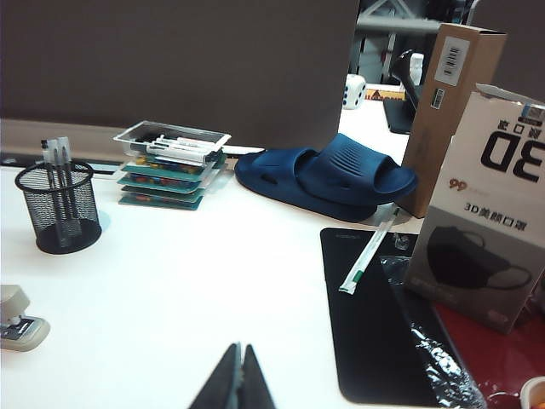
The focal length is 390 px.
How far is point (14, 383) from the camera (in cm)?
35.7
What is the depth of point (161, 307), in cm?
45.1
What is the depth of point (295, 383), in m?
0.376
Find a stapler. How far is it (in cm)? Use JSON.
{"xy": [23, 331], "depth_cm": 39.6}
